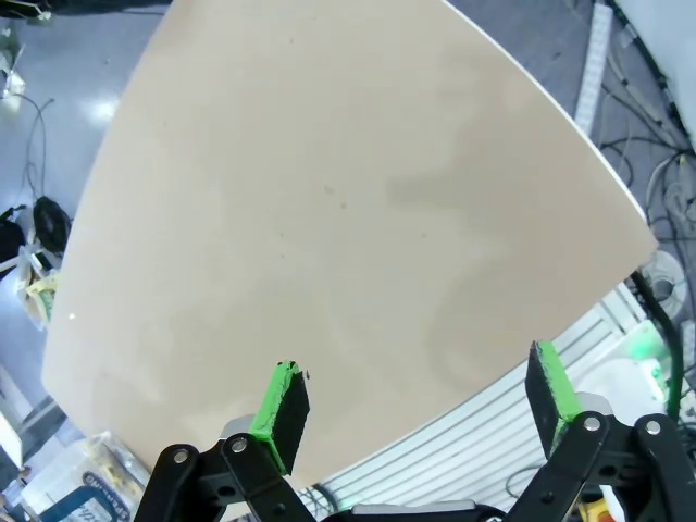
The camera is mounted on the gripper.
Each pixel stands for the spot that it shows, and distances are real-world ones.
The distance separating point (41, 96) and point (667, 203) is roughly 2.979 meters.
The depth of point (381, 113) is 0.360 meters.
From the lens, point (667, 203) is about 0.905 meters away.
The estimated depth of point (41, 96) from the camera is 1.665 meters.
